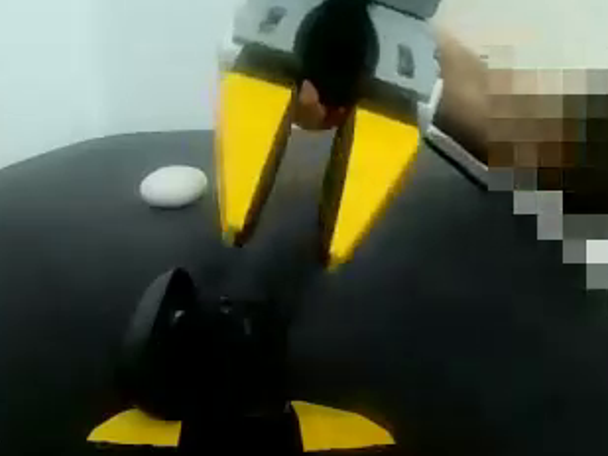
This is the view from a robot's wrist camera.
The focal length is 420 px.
farther of the surface at (429, 38) and the black charging case @ (199, 342) = surface at (429, 38)
foreground pick, the surface at (429, 323) vs the surface at (506, 378) = surface at (506, 378)
the dark table @ (524, 378) distance from lens (centimeters) = 13.2
greater camera distance (the surface at (538, 331), the surface at (547, 398)) = surface at (538, 331)
d(the black charging case @ (199, 342), the dark table @ (524, 378)) (centimeters) = 11.7
the surface at (65, 354) observed depth (centimeters) = 14.4
camera-to-surface at (372, 433) distance (centimeters) = 9.0
